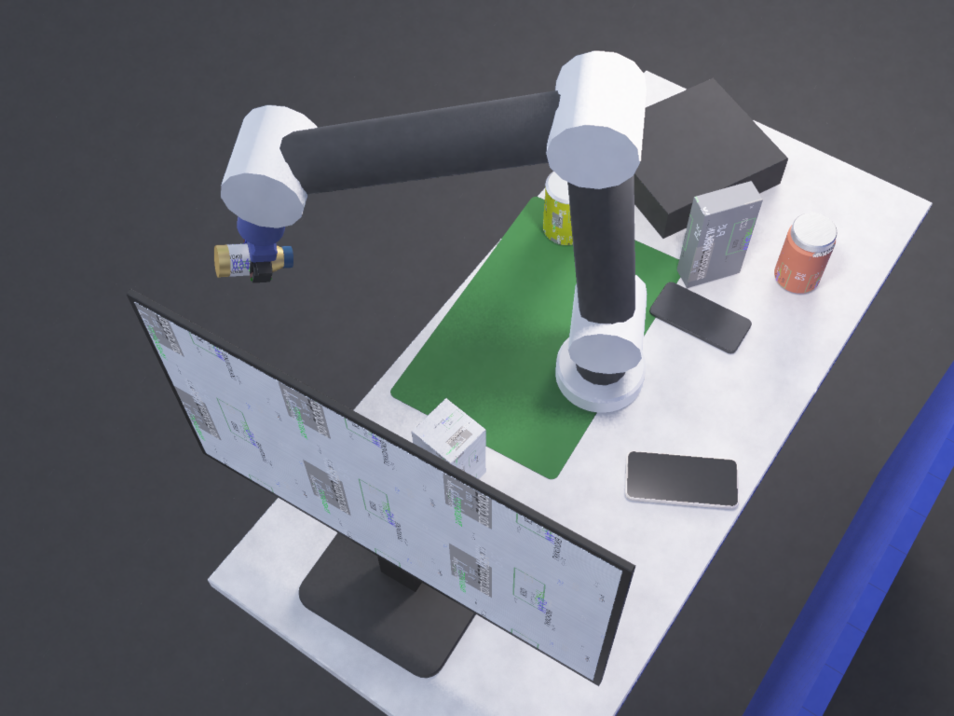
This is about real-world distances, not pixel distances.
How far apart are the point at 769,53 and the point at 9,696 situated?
99.71 inches

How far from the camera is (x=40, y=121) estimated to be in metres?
3.07

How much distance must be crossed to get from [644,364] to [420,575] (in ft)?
1.57

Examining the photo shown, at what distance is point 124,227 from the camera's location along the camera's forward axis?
9.405 ft

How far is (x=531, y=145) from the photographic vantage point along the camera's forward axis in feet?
3.94

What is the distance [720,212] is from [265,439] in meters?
0.73

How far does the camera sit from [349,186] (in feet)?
4.28

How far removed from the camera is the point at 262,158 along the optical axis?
1.29 metres

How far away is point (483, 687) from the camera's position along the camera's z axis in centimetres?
140.8

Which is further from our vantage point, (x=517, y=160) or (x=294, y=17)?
(x=294, y=17)

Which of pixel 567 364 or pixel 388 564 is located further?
pixel 567 364

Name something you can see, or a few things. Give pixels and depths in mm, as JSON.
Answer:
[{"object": "jar", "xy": [805, 253], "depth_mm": 1639}]

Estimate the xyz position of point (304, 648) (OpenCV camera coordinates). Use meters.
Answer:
(-0.223, 0.375, 1.438)

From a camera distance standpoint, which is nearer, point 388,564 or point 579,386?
point 388,564

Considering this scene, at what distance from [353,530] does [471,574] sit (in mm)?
192

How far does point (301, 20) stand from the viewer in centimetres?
327.2

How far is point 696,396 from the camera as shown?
5.343ft

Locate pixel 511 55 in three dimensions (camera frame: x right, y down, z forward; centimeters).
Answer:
(9.7, -86.4, 318.3)
